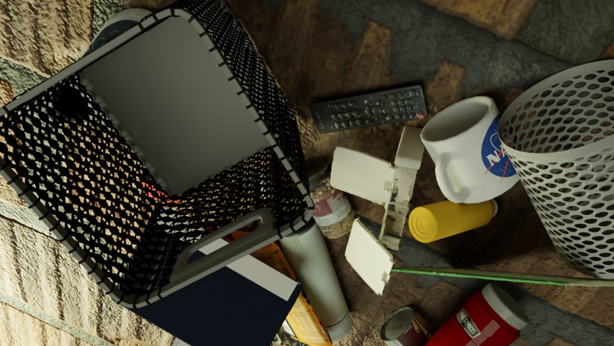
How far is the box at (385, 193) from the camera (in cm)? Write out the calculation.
Opposite edges: (416, 127), (375, 293)
Real size across the line of sight ≈ 20.9 cm
Apparent size = sqrt((416 - 375)^2 + (293 - 127)^2) = 171 px
Focal length ≈ 600 px
Distance from the camera = focal length * real size / apparent size = 600 * 20.9 / 171 = 73.3 cm
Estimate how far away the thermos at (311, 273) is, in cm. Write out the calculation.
Opposite edges: (296, 231), (348, 333)
Real size across the line of sight ≈ 18.1 cm
Apparent size = sqrt((348 - 296)^2 + (333 - 231)^2) = 114 px
Distance from the camera = focal length * real size / apparent size = 600 * 18.1 / 114 = 95.3 cm
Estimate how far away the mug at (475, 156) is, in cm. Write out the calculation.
Opposite edges: (453, 103), (489, 200)
Real size across the line of sight ≈ 12.0 cm
Apparent size = sqrt((489 - 453)^2 + (200 - 103)^2) = 103 px
Distance from the camera = focal length * real size / apparent size = 600 * 12.0 / 103 = 69.9 cm
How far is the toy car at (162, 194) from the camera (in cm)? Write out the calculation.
Opposite edges: (141, 185), (181, 202)
Real size across the line of sight ≈ 6.9 cm
Apparent size = sqrt((181 - 141)^2 + (202 - 185)^2) = 43 px
Distance from the camera = focal length * real size / apparent size = 600 * 6.9 / 43 = 96.3 cm
